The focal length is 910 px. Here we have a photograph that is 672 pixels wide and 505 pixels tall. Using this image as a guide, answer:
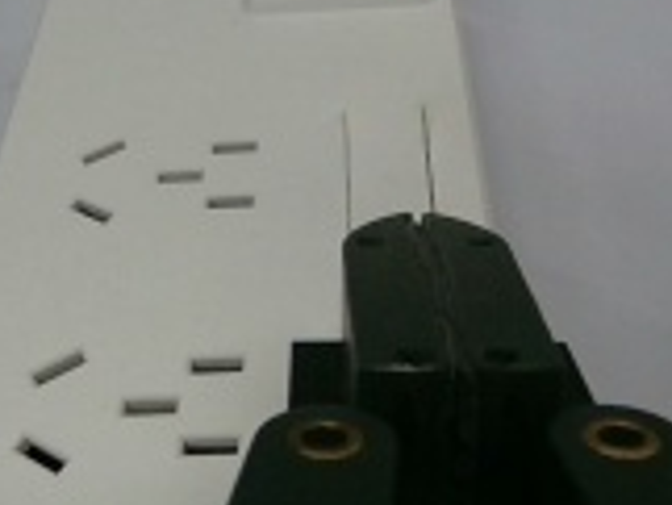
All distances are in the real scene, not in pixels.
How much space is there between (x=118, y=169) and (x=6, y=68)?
0.248 feet

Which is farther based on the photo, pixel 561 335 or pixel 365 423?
pixel 561 335

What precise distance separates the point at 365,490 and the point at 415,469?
0.014m

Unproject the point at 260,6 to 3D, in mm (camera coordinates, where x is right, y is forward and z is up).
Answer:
(-15, 180, 49)

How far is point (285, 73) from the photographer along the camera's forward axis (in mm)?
168

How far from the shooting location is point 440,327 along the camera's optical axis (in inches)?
3.27

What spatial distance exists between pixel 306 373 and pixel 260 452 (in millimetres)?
19

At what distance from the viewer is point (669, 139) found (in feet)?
0.607

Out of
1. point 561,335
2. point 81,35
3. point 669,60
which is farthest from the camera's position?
point 669,60

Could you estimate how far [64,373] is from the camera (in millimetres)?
130

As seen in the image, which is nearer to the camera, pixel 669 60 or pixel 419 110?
pixel 419 110

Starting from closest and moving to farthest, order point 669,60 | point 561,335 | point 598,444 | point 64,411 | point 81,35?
point 598,444, point 64,411, point 561,335, point 81,35, point 669,60

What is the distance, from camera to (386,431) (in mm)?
73

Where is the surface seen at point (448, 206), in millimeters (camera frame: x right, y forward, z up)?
(18, 145, 7)

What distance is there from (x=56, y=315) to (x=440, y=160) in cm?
6.6

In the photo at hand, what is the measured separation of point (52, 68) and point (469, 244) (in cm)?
10.8

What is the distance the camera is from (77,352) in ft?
0.435

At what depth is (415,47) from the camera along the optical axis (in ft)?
0.558

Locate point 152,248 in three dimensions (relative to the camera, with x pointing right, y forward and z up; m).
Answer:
(-0.029, 0.144, 0.001)

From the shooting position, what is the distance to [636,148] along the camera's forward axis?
0.603 feet

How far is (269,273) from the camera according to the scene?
13.9 centimetres

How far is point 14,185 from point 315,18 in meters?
0.065

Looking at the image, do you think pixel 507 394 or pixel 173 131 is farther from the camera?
pixel 173 131
